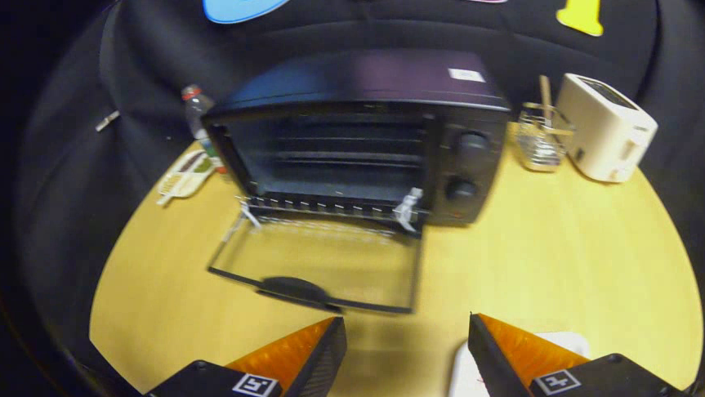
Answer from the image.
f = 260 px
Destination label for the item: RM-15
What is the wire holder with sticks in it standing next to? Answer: The white toaster
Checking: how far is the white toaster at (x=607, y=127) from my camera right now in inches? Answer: around 8.9 inches
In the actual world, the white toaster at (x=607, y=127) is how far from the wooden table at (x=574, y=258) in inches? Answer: around 9.0 inches
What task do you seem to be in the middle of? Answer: I seem to be working with a toaster oven whose door is open, perhaps to put something in or close it.
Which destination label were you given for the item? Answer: The destination label is RM-15.
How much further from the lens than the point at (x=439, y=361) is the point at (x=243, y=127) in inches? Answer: around 3.7 inches
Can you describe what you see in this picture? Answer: A dark toaster oven with its door open stands on a round, light wood-coloured table, with a white toaster, a bottle and a few other items around it, and gripper fingers with orange pads in the foreground.
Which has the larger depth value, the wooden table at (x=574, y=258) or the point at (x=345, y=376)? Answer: the wooden table at (x=574, y=258)
